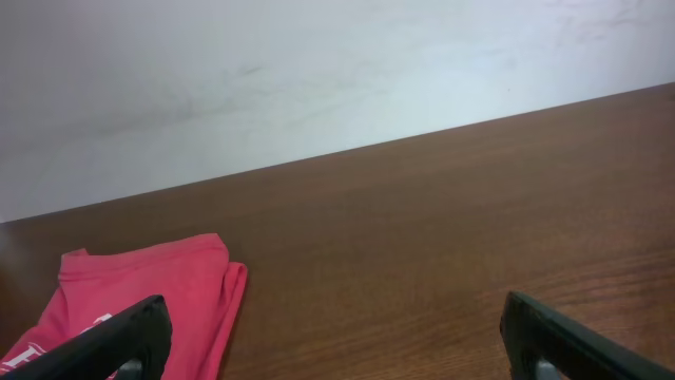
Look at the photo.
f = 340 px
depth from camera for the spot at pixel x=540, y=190 I'd say 0.431 meters.
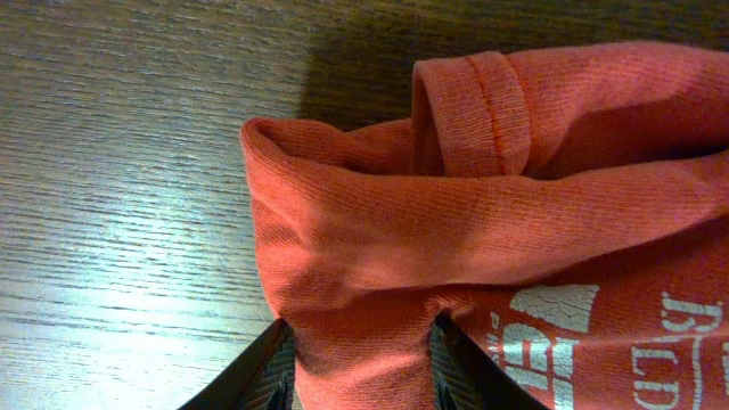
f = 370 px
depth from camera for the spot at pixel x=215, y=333 I'd say 0.129 meters.
